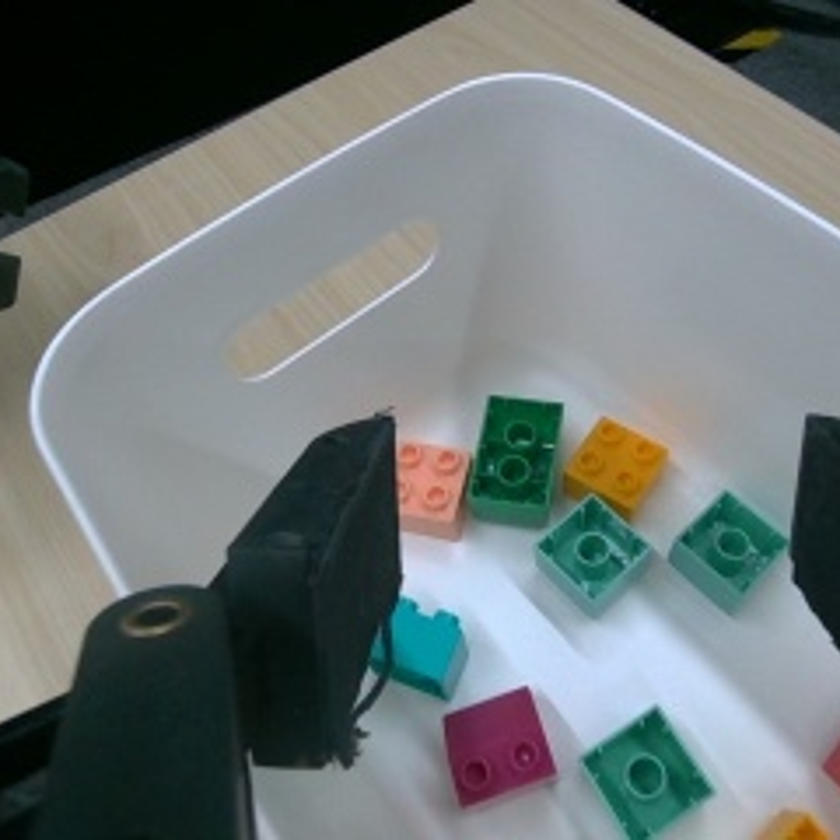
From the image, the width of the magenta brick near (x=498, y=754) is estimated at 32 millimeters.
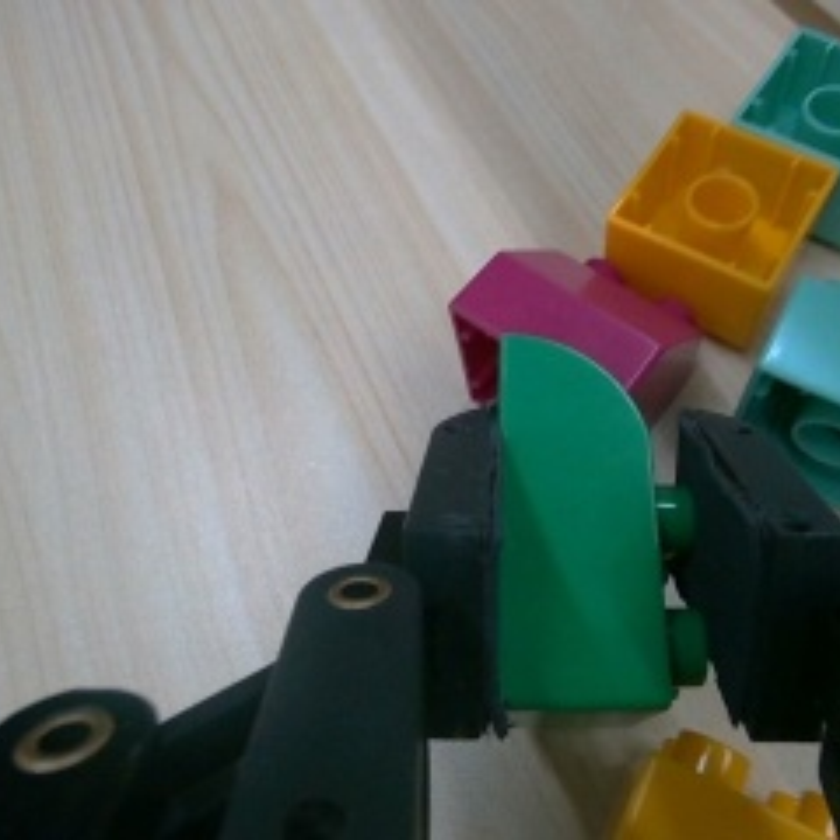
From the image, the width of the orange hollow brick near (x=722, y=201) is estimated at 31 millimeters.
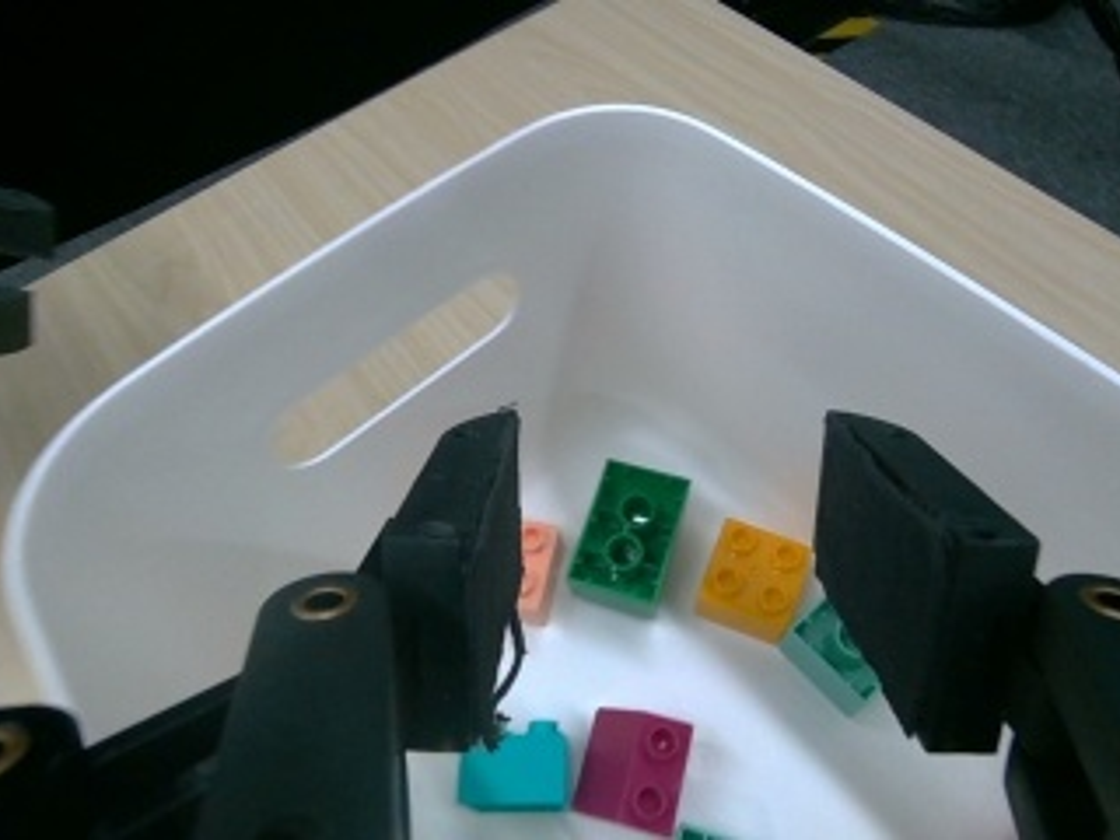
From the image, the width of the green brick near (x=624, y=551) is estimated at 30 millimeters.
